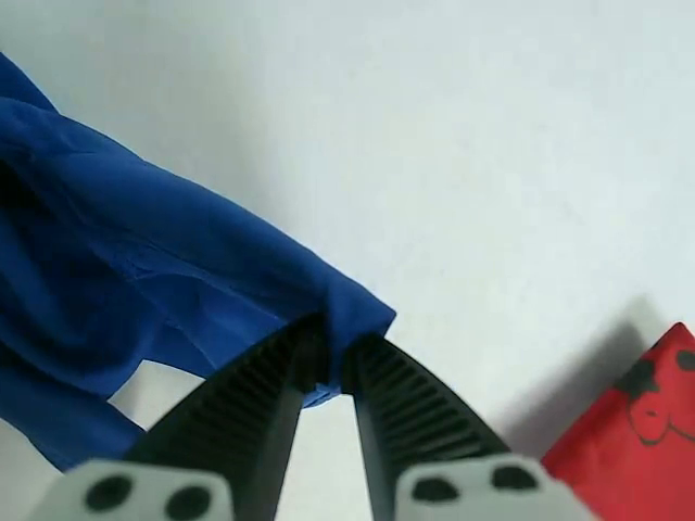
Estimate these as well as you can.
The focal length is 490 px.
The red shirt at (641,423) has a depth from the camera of 23 centimetres.
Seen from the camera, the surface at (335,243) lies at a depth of 25 centimetres.
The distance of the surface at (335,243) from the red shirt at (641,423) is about 17 centimetres.
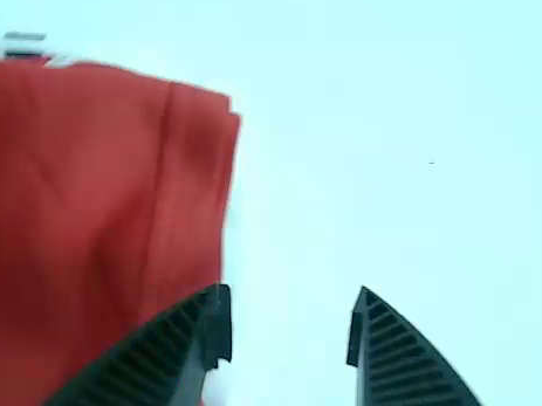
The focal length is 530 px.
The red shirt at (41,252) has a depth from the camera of 15 centimetres.
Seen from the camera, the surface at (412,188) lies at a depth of 23 centimetres.
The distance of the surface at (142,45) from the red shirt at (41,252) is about 8 centimetres.
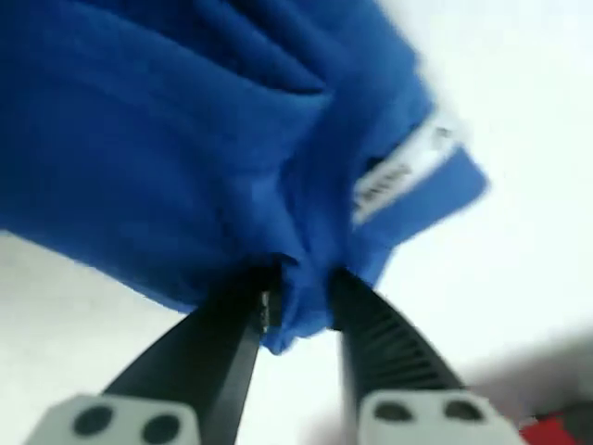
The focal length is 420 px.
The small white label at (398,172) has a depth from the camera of 11 centimetres.
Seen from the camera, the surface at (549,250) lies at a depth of 13 centimetres.
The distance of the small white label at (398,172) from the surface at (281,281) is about 5 centimetres.
